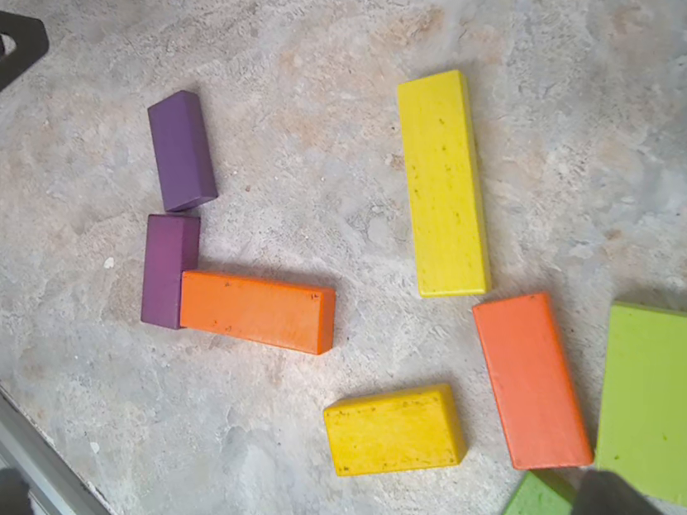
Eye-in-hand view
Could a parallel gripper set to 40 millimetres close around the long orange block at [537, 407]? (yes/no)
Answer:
Yes
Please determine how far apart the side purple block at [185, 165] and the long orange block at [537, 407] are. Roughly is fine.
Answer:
211 millimetres
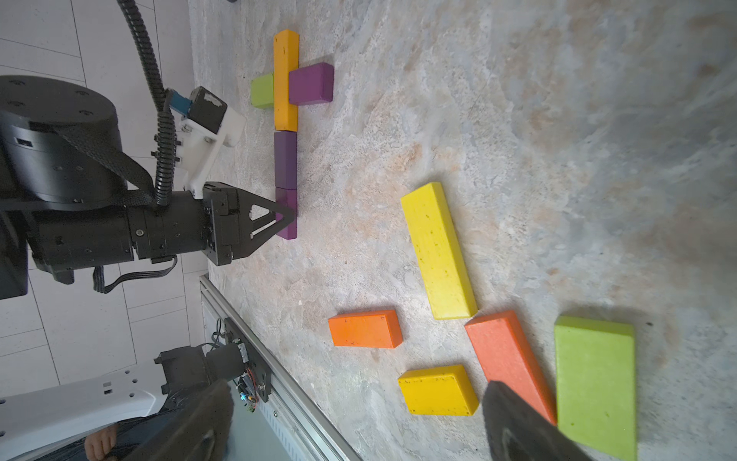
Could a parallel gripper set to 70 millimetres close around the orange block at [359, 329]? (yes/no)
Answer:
Yes
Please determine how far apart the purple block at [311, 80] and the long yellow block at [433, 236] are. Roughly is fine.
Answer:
193 millimetres
